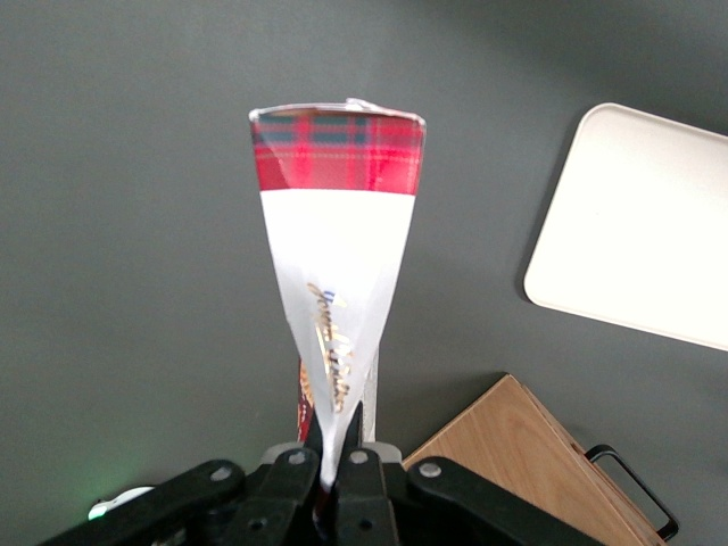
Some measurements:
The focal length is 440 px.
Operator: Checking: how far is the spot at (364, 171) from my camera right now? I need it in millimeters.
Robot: I'd estimate 112 millimeters.
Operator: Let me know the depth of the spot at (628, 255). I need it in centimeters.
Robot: Roughly 58.7 centimeters from the viewpoint.
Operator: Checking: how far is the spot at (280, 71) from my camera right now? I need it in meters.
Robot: That's 0.519 meters.
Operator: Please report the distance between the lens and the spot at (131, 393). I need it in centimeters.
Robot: Estimated at 62.1 centimeters.
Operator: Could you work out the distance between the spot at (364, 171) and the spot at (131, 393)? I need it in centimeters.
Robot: The distance is about 63.8 centimeters.
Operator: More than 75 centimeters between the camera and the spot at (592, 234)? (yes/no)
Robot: No
